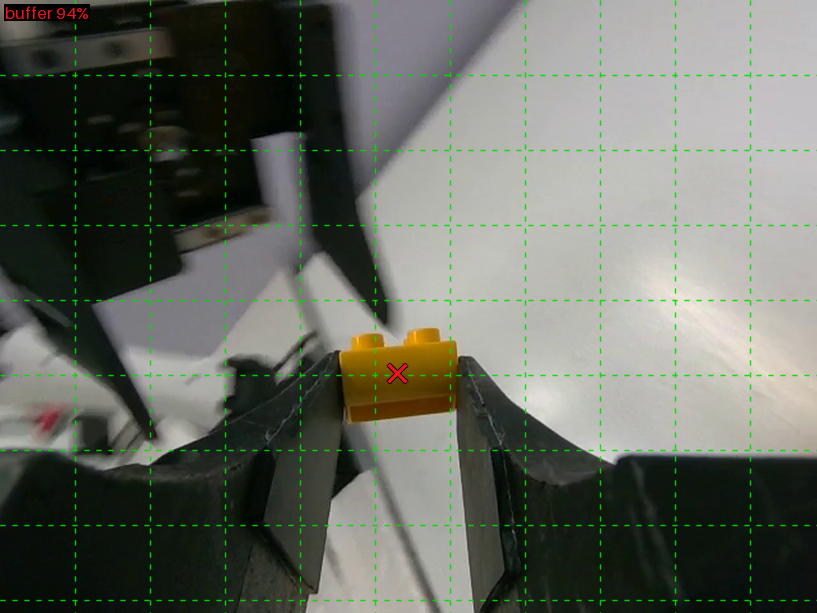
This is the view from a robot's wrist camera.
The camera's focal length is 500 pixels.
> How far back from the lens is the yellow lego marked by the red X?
135mm.
